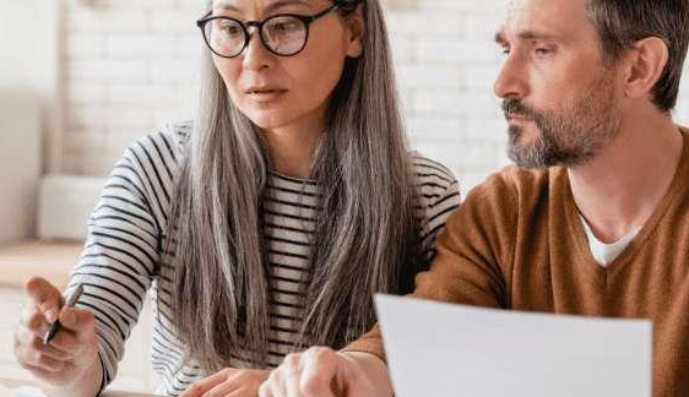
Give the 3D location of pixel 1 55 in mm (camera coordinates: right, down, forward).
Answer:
(-1094, -456, 3483)

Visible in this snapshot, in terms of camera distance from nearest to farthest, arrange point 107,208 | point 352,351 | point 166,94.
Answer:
point 352,351, point 107,208, point 166,94

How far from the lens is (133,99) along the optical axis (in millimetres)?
3394

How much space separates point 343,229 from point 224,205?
197mm

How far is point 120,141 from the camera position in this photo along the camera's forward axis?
3.42 meters

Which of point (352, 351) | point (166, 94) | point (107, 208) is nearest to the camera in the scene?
point (352, 351)

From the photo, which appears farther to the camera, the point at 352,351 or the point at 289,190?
the point at 289,190

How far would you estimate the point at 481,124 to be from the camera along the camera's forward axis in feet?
10.0

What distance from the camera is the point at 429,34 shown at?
3062 mm

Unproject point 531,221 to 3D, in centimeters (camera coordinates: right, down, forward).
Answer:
(28, 3, 164)

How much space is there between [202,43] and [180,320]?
0.46 metres

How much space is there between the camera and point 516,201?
5.45 feet

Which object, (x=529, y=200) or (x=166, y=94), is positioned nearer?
(x=529, y=200)

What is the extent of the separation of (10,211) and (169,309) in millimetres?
1666

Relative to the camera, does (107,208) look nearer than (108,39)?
Yes

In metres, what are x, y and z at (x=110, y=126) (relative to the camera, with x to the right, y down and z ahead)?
(-0.74, -0.23, 3.43)

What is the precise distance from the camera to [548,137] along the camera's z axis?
153 centimetres

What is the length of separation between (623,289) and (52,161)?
2.35 metres

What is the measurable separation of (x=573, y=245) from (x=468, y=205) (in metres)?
0.18

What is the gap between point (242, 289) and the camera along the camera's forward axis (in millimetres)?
1771

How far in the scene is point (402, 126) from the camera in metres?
1.87

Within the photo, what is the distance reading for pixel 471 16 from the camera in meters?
3.02

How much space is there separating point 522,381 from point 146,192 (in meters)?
0.94
